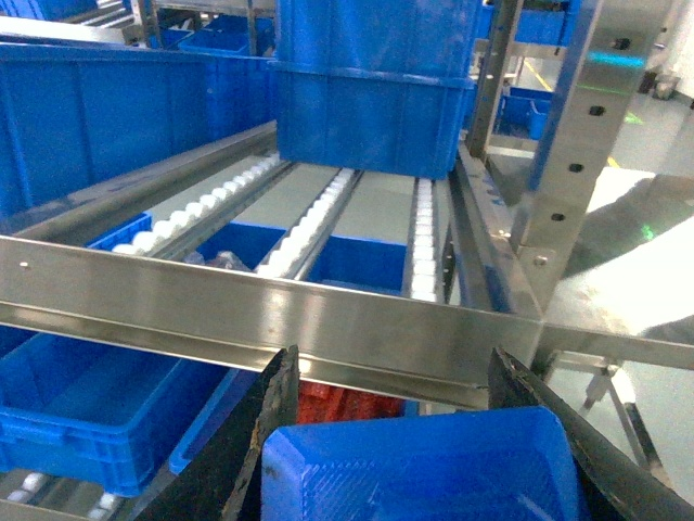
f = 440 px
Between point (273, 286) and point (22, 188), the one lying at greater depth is point (22, 188).
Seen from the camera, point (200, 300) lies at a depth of 0.365 metres.
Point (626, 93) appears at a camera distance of 0.338 metres.
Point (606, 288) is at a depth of 0.607 metres.
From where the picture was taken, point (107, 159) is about 0.566 metres away.
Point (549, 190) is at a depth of 0.393 metres.
